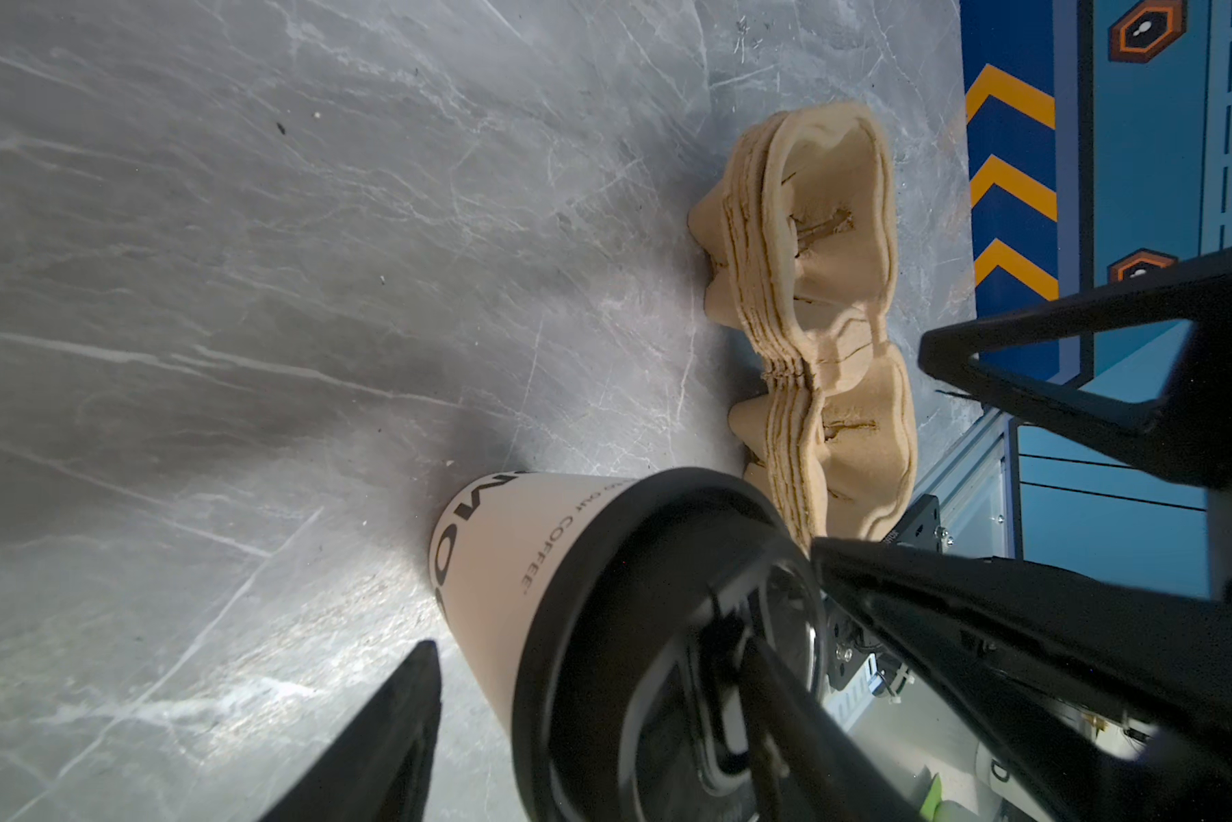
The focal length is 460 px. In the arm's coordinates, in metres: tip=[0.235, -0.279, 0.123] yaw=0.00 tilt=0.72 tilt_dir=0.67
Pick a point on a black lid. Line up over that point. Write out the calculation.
Black lid: at (633, 640)
Where the gripper would land: (593, 664)
Error right in the image: about 0.001 m
Error up in the image: about 0.010 m
Image right, in the arm's axes = (cos(yaw), sin(yaw)) = (cos(0.00), sin(0.00)) = (1.000, 0.000)
Image up, in the arm's axes = (-sin(yaw), cos(yaw)) = (0.000, 1.000)
Move = error right * image right + error up * image up = 0.001 * (1.000, 0.000) + 0.010 * (0.000, 1.000) = (0.001, 0.010) m
Target = tip + move = (0.235, -0.279) + (0.001, 0.010) = (0.236, -0.269) m
Length of the move = sqrt(0.001^2 + 0.010^2) = 0.010 m
Lined up to begin with (within 0.02 m)? 0.010 < 0.02, so yes
